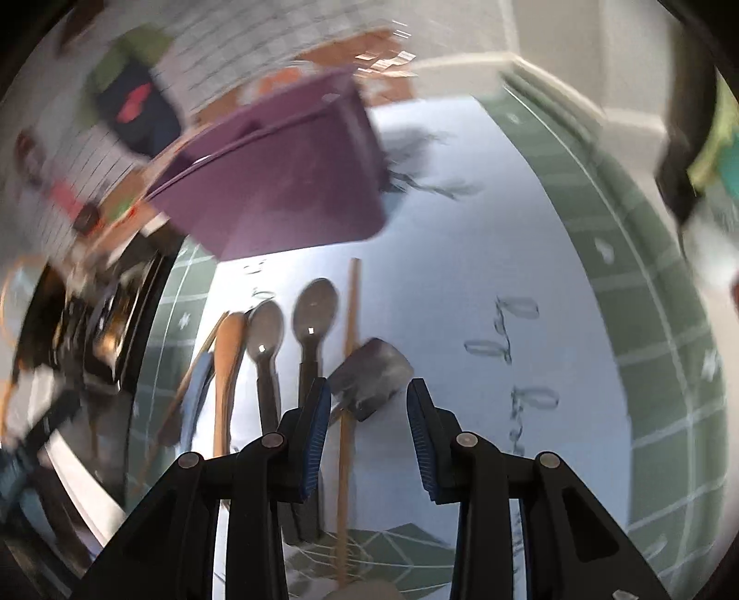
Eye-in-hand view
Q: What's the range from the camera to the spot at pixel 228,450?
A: Somewhere near 156mm.
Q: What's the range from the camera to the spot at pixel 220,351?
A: Somewhere near 191mm.
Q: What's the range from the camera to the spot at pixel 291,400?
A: Somewhere near 159mm.
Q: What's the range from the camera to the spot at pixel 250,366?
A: Somewhere near 181mm.
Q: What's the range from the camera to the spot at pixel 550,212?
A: Somewhere near 161mm.
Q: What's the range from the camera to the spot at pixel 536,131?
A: Somewhere near 201mm.
